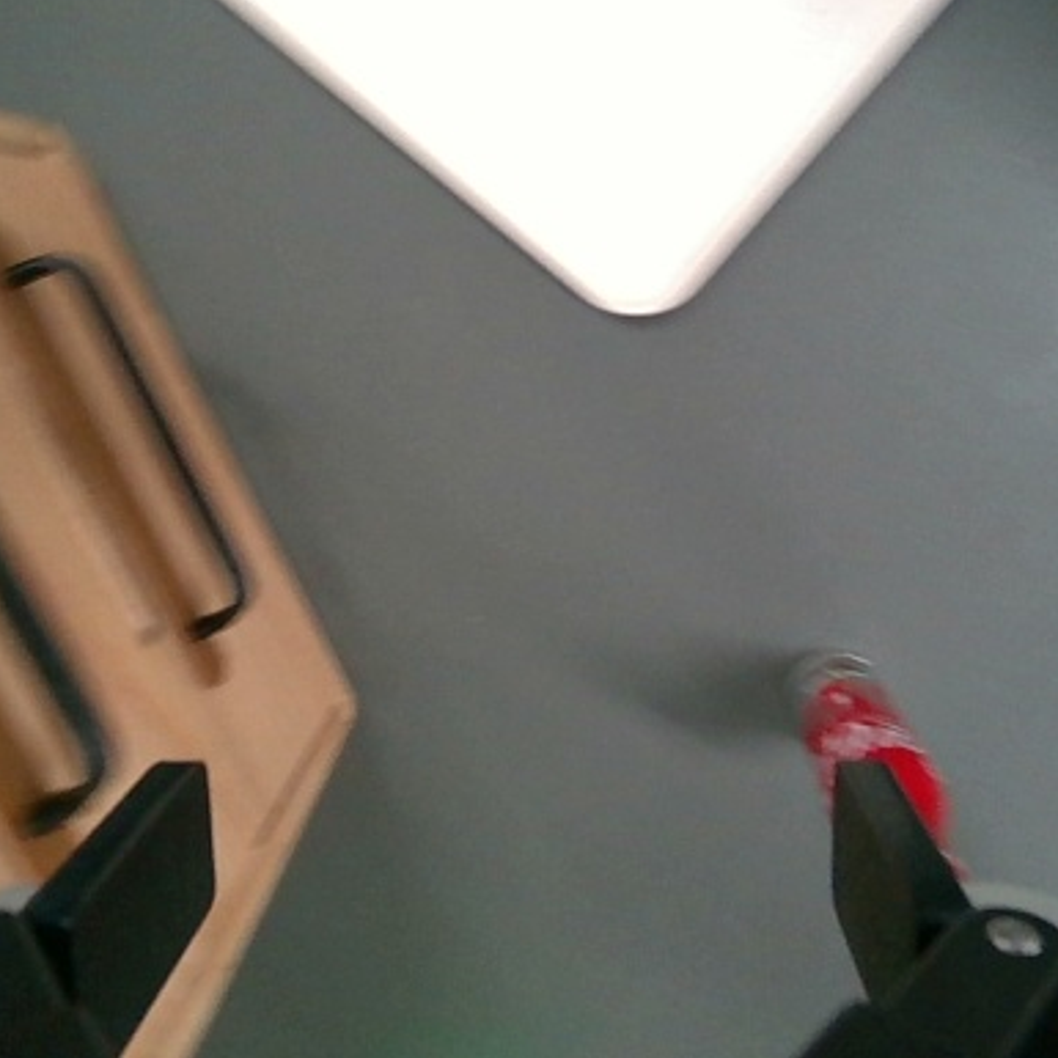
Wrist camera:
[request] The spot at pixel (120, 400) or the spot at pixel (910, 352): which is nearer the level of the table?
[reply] The spot at pixel (910, 352) is lower.
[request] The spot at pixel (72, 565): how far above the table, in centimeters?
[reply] It's 18.2 cm up.
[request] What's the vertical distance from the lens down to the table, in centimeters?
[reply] The camera is at 55.4 cm.
